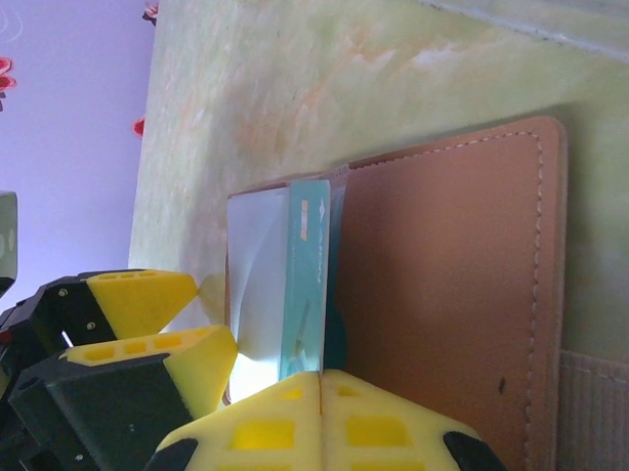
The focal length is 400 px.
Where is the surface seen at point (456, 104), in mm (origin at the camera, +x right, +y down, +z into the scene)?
(34, -31, 96)

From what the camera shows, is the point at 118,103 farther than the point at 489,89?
Yes

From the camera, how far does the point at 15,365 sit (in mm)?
174

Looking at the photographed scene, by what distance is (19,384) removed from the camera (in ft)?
0.426

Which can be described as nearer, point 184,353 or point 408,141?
point 408,141

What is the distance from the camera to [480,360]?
8.0 centimetres

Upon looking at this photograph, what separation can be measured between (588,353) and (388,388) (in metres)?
0.048

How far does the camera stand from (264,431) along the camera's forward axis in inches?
2.83

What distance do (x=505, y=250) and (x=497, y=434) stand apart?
35 millimetres

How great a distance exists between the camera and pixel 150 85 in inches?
20.98

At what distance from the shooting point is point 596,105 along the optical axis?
6.9 centimetres

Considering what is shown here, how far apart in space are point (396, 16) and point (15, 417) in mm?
195

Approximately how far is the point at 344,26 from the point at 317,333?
0.107m

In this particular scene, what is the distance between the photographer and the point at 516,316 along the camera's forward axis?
0.074 meters

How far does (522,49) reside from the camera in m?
0.082

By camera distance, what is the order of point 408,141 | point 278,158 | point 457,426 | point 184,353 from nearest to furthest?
point 457,426, point 408,141, point 184,353, point 278,158

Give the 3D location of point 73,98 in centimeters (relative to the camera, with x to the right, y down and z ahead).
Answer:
(-35.2, -19.9, 57.3)

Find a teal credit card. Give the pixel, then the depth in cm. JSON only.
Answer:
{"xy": [309, 275], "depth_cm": 10.6}

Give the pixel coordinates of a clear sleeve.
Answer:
(256,265)
